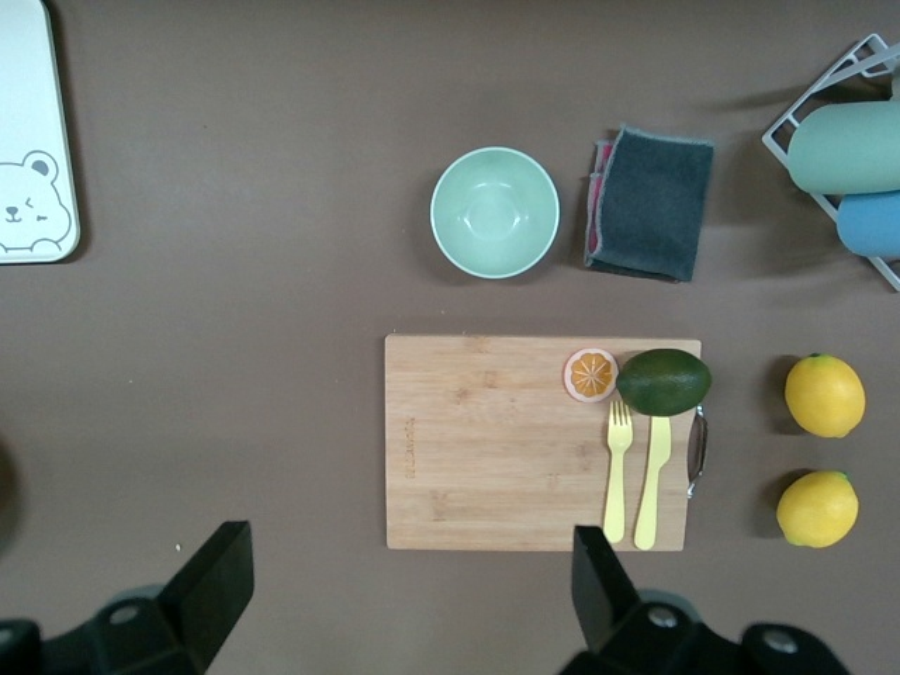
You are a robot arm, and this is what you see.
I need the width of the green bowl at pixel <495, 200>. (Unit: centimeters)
Around 12.0 centimeters across.
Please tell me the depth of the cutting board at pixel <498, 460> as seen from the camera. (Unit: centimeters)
Close to 58.2 centimeters.
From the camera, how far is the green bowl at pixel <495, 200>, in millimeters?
Maybe 539 millimeters.
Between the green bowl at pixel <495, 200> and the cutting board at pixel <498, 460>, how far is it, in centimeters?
27.1 centimeters
